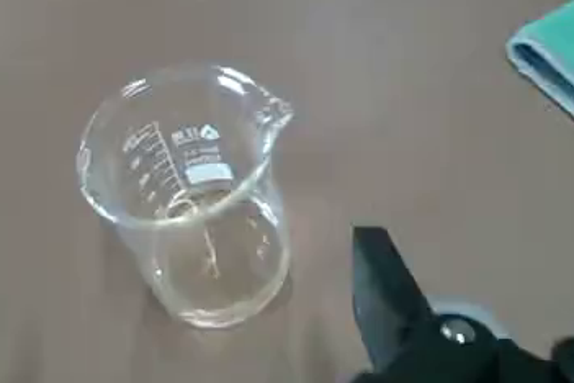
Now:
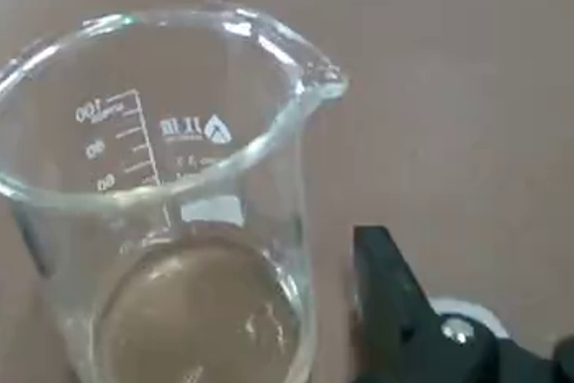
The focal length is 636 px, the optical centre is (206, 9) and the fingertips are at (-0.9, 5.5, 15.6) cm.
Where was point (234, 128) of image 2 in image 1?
[221, 131]
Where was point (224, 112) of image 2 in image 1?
[213, 123]
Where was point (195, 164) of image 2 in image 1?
[195, 153]
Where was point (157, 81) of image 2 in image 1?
[168, 112]
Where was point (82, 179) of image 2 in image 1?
[132, 183]
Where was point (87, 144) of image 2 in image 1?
[131, 162]
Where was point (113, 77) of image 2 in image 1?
[143, 119]
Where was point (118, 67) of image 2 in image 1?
[145, 113]
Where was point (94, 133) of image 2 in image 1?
[134, 154]
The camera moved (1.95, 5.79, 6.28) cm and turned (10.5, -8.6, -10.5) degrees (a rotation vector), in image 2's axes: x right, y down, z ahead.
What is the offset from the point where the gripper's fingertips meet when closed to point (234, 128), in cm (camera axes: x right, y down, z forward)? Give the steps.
Match in image 1: (221, 131)
Lens distortion: small
Corrected for the turn = (221, 131) rotated by (-10.5, 8.6, 10.5) degrees = (285, 270)
Disparity in y = 270 − 128 = 142 px
Pixels from centre = 270 − 9 = 261 px
Depth = (focal length × move down − pixels from centre × move ahead) ÷ disparity = (636 × 5.79 − 261 × 6.28) ÷ 142 = (3682.44 − 1639.08) ÷ 142 = 2043.36 ÷ 142 = 14.4 cm
Right of the camera = (x − centre x) × depth ÷ focal length = (234 − 206) × 14.4 ÷ 636 = 0.6 cm
Down from the camera = (y − centre y) × depth ÷ focal length = (128 − 9) × 14.4 ÷ 636 = 2.7 cm
Offset = (right, down, depth) − fingertips = (0.6, 2.7, 14.4) − (-0.9, 5.5, 15.6) = (1.5, -2.8, -1.2) cm
Between the fingers? no
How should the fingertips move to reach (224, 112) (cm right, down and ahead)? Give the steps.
Match in image 1: (213, 123)
Lens distortion: small
Corrected for the turn = (213, 123) rotated by (-10.5, 8.6, 10.5) degrees = (278, 259)
Disparity in y = 259 − 112 = 147 px
Pixels from centre = 259 − 9 = 250 px
Depth = (focal length × move down − pixels from centre × move ahead) ÷ disparity = (636 × 5.79 − 250 × 6.28) ÷ 147 = (3682.44 − 1570) ÷ 147 = 2112.44 ÷ 147 = 14.4 cm
Right of the camera = (x − centre x) × depth ÷ focal length = (224 − 206) × 14.4 ÷ 636 = 0.4 cm
Down from the camera = (y − centre y) × depth ÷ focal length = (112 − 9) × 14.4 ÷ 636 = 2.3 cm
Offset = (right, down, depth) − fingertips = (0.4, 2.3, 14.4) − (-0.9, 5.5, 15.6) = (1.3, -3.2, -1.2) cm
Between the fingers? no
